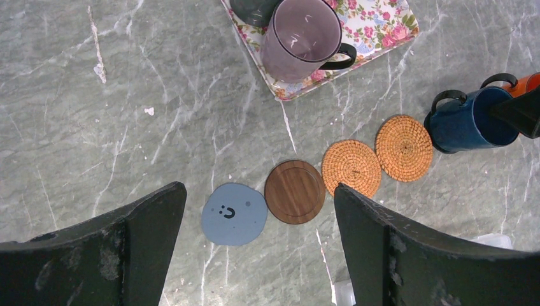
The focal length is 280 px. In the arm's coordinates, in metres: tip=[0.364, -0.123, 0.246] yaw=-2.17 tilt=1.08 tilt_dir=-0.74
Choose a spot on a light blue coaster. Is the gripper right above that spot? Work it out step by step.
Light blue coaster: at (235, 210)
Spot straight below the gripper: (221, 195)
Offset right in the picture ≈ 0.019 m
Offset up in the picture ≈ -0.019 m
Picture right, in the arm's axes = (cos(yaw), sin(yaw)) = (cos(-2.17), sin(-2.17)) = (-0.564, -0.826)
Picture up, in the arm's axes = (-sin(yaw), cos(yaw)) = (0.826, -0.564)
Move = offset right × picture right + offset up × picture up = 0.019 × (-0.564, -0.826) + (-0.019) × (0.826, -0.564) = (-0.026, -0.005) m
Goal = tip + move = (0.364, -0.123) + (-0.026, -0.005) = (0.338, -0.128) m
Length of the move = √((-0.026)² + (-0.005)²) = 0.026 m
Lined up (within 0.02 m)? 0.026 ≥ 0.02, so no
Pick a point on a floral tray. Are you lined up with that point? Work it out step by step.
Floral tray: at (379, 25)
Spot straight below the gripper: (221, 195)
Offset right in the picture ≈ 0.252 m
Offset up in the picture ≈ 0.289 m
Picture right, in the arm's axes = (cos(yaw), sin(yaw)) = (cos(-2.17), sin(-2.17)) = (-0.564, -0.826)
Picture up, in the arm's axes = (-sin(yaw), cos(yaw)) = (0.826, -0.564)
Move = offset right × picture right + offset up × picture up = 0.252 × (-0.564, -0.826) + 0.289 × (0.826, -0.564) = (0.097, -0.371) m
Goal = tip + move = (0.364, -0.123) + (0.097, -0.371) = (0.461, -0.494) m
Length of the move = √(0.097² + (-0.371)²) = 0.383 m
Lined up (within 0.02 m)? 0.383 ≥ 0.02, so no
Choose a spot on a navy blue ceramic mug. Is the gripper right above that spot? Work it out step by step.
Navy blue ceramic mug: at (460, 124)
Spot straight below the gripper: (221, 195)
Offset right in the picture ≈ 0.338 m
Offset up in the picture ≈ 0.108 m
Picture right, in the arm's axes = (cos(yaw), sin(yaw)) = (cos(-2.17), sin(-2.17)) = (-0.564, -0.826)
Picture up, in the arm's axes = (-sin(yaw), cos(yaw)) = (0.826, -0.564)
Move = offset right × picture right + offset up × picture up = 0.338 × (-0.564, -0.826) + 0.108 × (0.826, -0.564) = (-0.101, -0.340) m
Goal = tip + move = (0.364, -0.123) + (-0.101, -0.340) = (0.263, -0.463) m
Length of the move = √((-0.101)² + (-0.340)²) = 0.355 m
Lined up (within 0.02 m)? 0.355 ≥ 0.02, so no
